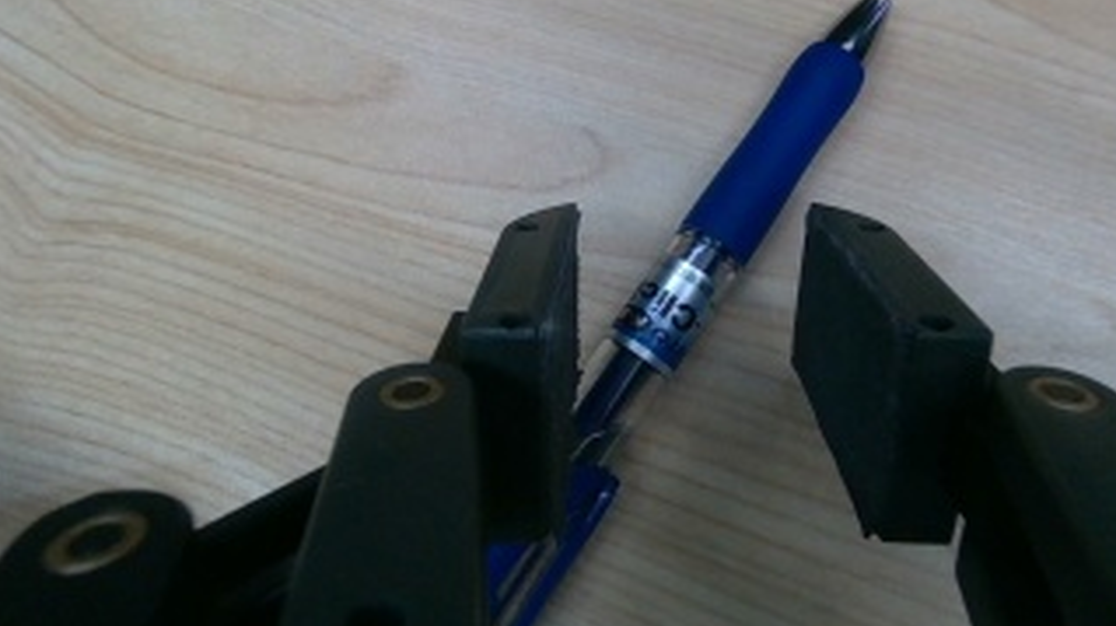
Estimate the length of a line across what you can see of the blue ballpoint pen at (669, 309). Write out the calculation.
Physical size ≈ 1.1 cm
Edge pixels: (638, 291), (701, 328)
Size in pixels = sqrt((701 - 638)^2 + (328 - 291)^2) = 73 px
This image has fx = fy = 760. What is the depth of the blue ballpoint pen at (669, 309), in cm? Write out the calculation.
Depth = focal length * physical size / size in pixels = 760 * 1.1 / 73 = 11.5 cm
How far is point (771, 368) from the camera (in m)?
0.116
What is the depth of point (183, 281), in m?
0.129
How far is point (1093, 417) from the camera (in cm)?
6.6
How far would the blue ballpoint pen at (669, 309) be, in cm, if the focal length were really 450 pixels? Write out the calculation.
Depth = focal length * physical size / size in pixels = 450 * 1.1 / 73 = 6.8 cm
